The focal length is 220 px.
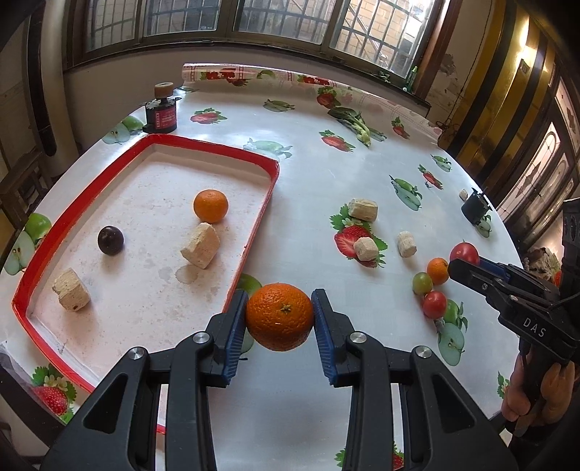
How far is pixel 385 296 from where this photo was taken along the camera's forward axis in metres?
0.215

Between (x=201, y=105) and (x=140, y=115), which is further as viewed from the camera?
(x=201, y=105)

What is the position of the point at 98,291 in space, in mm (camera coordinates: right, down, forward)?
(-165, 49, 150)

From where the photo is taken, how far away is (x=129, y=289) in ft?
0.530

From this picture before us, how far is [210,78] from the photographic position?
1.430 feet

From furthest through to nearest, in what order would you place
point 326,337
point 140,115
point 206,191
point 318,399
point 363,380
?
point 140,115 → point 206,191 → point 318,399 → point 326,337 → point 363,380

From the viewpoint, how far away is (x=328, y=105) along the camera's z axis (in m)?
0.558

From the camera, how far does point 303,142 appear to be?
38.0cm

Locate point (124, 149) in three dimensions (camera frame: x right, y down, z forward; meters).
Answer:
(-0.253, -0.144, 0.281)

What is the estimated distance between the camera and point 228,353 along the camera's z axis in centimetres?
7.4

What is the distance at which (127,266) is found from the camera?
0.568ft

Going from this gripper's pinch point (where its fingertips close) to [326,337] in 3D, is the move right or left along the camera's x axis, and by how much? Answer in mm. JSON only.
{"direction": "right", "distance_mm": 19}

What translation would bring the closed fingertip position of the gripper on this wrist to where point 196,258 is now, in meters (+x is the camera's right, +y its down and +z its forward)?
(-0.067, -0.018, 0.044)

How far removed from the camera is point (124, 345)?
13.2 centimetres

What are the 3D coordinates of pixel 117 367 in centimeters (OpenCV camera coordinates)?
(-5.8, 4.7, 5.4)

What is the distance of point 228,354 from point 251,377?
0.314ft

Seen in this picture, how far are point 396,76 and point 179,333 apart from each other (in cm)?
165.8

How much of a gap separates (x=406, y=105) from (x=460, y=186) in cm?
101.1

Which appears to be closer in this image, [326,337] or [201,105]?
[326,337]

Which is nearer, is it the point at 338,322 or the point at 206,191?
the point at 338,322

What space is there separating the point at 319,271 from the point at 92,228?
0.837 ft

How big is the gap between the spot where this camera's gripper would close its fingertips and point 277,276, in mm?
75

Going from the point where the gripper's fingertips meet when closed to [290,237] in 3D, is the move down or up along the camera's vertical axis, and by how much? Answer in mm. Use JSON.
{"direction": "up", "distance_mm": 35}

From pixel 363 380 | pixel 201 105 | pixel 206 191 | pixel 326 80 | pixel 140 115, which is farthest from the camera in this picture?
pixel 326 80

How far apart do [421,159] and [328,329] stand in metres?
0.631

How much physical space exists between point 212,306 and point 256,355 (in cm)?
5.4

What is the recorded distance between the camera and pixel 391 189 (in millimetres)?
350
